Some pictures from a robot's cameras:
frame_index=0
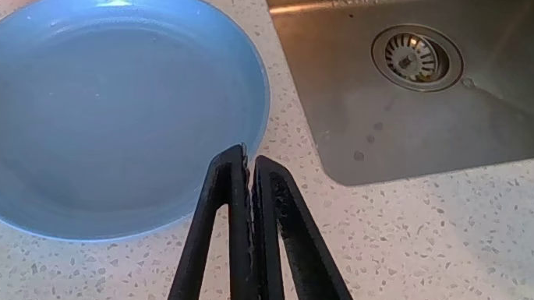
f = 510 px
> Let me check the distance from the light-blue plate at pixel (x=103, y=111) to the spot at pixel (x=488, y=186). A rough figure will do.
approximately 0.24 m
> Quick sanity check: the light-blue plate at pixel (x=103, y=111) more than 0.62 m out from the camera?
no
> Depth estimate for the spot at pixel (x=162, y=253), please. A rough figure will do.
approximately 0.27 m
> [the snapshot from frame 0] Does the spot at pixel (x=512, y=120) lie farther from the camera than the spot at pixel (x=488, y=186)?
yes
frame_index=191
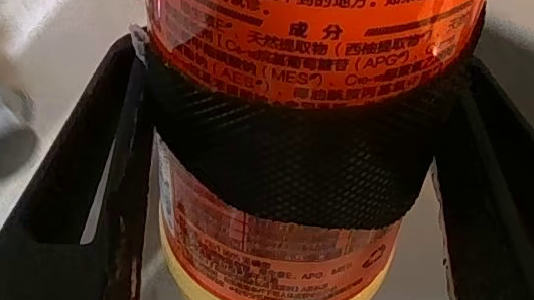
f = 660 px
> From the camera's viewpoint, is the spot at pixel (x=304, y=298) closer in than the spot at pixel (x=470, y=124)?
no
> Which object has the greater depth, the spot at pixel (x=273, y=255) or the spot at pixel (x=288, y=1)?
the spot at pixel (x=273, y=255)
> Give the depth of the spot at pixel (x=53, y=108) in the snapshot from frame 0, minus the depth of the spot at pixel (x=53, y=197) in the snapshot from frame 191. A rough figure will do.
0.22 m
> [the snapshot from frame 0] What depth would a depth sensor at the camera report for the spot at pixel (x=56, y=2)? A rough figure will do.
approximately 0.34 m
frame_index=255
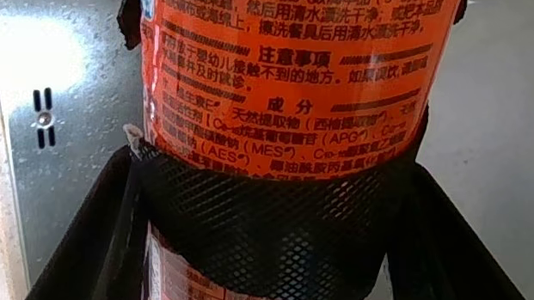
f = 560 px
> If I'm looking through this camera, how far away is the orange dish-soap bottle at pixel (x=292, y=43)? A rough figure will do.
approximately 0.08 m
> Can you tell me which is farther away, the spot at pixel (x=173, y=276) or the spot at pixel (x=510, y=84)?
the spot at pixel (x=510, y=84)
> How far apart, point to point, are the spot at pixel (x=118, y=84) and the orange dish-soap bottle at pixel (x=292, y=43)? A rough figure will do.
approximately 0.37 m
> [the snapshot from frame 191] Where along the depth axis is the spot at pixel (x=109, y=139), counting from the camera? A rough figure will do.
approximately 0.11 m
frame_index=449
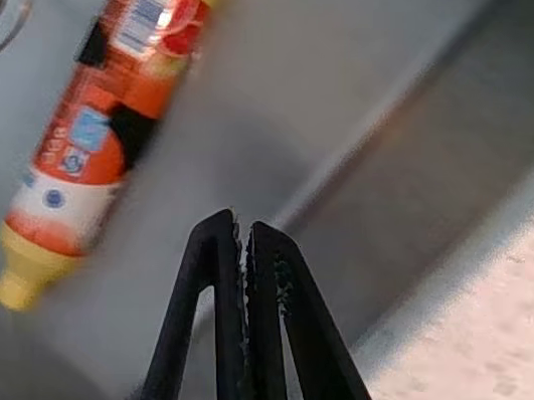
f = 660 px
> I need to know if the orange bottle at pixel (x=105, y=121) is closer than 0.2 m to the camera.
no
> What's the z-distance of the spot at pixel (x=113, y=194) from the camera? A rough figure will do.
approximately 0.38 m
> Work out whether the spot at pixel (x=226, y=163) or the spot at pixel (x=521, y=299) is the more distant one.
the spot at pixel (x=226, y=163)
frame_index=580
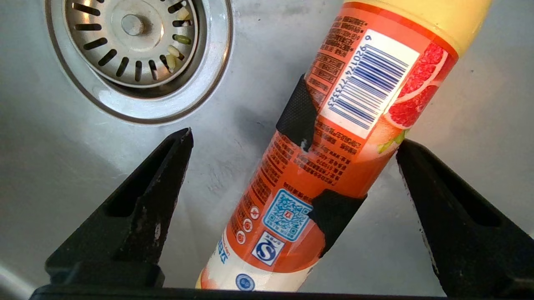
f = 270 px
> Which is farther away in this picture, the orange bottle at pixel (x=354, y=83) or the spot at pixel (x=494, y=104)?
the spot at pixel (x=494, y=104)
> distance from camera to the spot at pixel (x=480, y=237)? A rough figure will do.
approximately 0.07 m
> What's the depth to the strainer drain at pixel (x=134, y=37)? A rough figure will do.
approximately 0.17 m
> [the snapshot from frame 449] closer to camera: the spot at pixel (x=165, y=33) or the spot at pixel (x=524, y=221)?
the spot at pixel (x=524, y=221)
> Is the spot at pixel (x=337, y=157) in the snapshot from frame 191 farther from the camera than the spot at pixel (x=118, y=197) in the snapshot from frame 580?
yes
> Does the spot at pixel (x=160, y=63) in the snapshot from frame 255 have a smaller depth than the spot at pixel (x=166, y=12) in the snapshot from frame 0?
yes
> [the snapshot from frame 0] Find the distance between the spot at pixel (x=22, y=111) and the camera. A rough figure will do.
approximately 0.30 m
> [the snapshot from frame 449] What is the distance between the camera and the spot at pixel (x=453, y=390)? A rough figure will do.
approximately 0.21 m
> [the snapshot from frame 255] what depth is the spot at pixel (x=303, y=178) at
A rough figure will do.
approximately 0.10 m
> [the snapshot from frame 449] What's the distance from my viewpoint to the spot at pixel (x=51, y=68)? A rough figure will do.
approximately 0.40 m
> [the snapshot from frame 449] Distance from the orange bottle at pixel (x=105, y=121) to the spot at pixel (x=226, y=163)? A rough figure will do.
approximately 0.09 m
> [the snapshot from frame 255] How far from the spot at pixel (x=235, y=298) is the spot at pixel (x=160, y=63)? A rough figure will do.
approximately 0.05 m
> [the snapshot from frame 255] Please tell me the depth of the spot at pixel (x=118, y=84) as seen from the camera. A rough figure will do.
approximately 0.43 m
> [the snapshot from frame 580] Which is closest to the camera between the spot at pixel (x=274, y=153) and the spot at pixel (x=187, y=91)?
the spot at pixel (x=274, y=153)
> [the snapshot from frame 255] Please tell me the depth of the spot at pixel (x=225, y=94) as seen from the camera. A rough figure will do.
approximately 0.09 m
